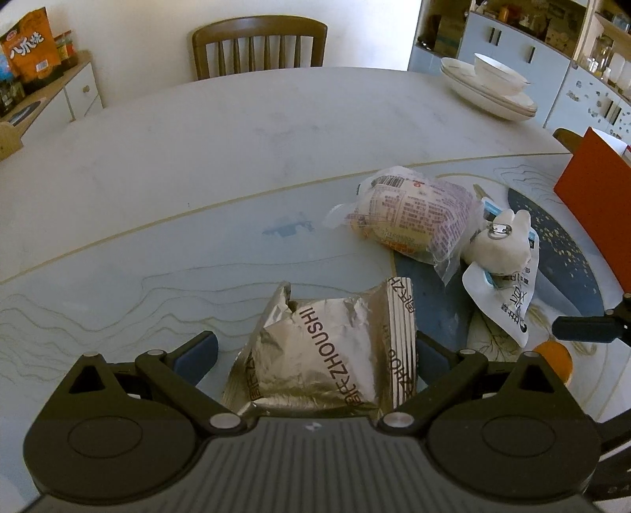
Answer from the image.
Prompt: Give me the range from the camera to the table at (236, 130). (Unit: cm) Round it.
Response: Approx. 29 cm.

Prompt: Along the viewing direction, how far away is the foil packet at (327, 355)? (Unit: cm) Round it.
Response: Approx. 11 cm.

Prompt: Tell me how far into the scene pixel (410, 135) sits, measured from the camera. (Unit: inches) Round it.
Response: Approx. 12 in.

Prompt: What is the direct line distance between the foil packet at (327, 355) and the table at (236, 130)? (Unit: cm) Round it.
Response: Approx. 26 cm.

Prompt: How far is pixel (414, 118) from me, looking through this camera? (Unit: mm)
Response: Approx. 342 mm.

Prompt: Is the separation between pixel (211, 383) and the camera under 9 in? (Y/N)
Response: Y.

